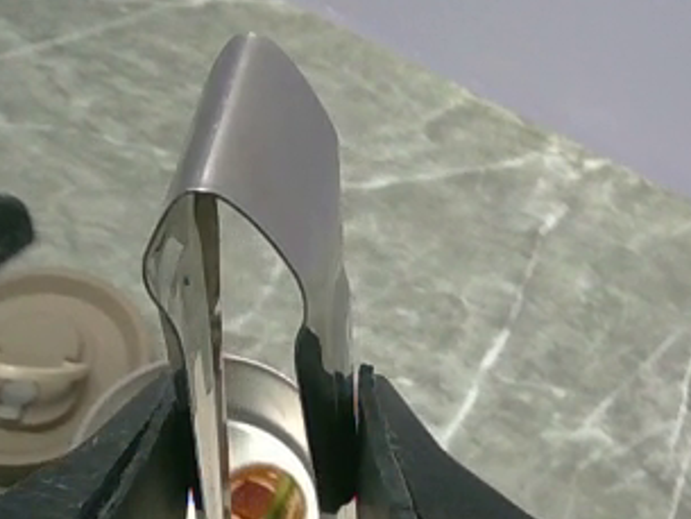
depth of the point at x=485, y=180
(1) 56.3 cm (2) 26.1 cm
1
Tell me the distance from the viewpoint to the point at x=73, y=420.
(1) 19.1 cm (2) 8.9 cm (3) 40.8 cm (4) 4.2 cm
3
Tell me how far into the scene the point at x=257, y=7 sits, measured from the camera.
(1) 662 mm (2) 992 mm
1
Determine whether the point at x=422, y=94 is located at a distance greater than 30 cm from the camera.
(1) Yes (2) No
1
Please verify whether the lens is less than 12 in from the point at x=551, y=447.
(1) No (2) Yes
1
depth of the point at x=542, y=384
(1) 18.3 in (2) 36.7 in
1
